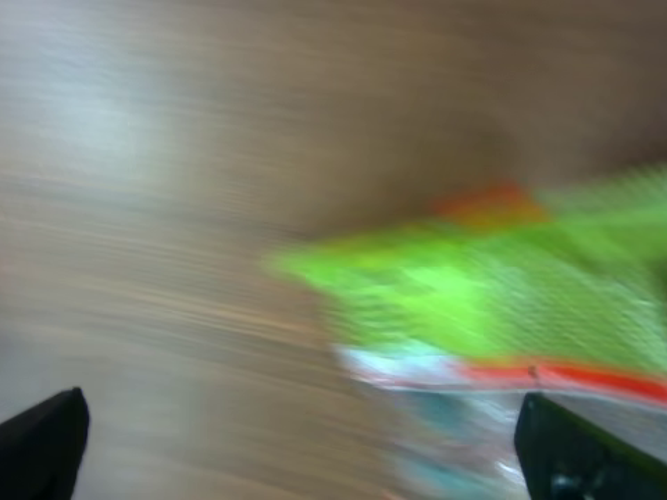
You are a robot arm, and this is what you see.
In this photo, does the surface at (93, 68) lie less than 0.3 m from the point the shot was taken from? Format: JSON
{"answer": true}
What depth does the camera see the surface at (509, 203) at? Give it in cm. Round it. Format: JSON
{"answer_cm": 20}
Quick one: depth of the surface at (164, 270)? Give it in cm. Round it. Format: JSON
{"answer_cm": 22}
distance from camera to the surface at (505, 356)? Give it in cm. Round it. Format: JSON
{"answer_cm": 17}
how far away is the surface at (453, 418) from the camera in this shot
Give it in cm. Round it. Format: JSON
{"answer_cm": 22}
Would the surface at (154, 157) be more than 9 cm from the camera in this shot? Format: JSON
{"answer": true}
